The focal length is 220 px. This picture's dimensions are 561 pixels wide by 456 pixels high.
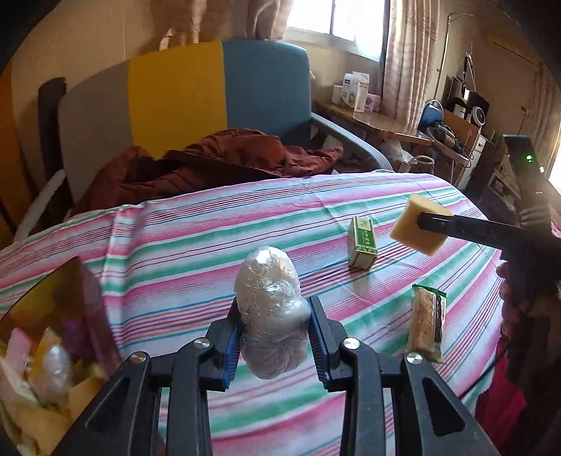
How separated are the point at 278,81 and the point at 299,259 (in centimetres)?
79.5

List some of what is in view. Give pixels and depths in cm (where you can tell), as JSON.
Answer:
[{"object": "dark red garment", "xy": [210, 161], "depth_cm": 41.7}, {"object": "wooden desk", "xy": [372, 123], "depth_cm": 79.9}, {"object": "striped cloth", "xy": [210, 246], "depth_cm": 27.3}, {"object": "wrapped snack bar", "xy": [426, 324], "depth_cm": 18.7}, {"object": "chair", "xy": [245, 95], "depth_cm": 68.1}, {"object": "gold-lined box", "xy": [53, 305]}]

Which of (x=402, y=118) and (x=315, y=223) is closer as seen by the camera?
(x=315, y=223)

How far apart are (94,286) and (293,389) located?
0.248 m

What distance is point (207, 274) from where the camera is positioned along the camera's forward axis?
0.794ft

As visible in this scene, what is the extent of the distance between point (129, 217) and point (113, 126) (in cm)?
59.4

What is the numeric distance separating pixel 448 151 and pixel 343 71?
95.5 centimetres

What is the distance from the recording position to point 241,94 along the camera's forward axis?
67.3 cm

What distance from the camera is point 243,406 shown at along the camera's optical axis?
0.148m

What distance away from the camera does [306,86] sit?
73.1 centimetres

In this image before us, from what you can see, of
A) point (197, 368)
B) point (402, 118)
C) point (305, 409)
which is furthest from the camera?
point (402, 118)

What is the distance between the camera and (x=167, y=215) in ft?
1.010

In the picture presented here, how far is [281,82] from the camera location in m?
0.694

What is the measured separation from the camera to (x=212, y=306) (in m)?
0.216

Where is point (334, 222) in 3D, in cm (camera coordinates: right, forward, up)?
(9.1, 32.6, 3.6)

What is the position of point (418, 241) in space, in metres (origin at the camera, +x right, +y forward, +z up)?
(0.168, 0.214, 0.005)

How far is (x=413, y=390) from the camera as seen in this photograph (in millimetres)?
45

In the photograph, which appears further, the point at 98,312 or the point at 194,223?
the point at 194,223
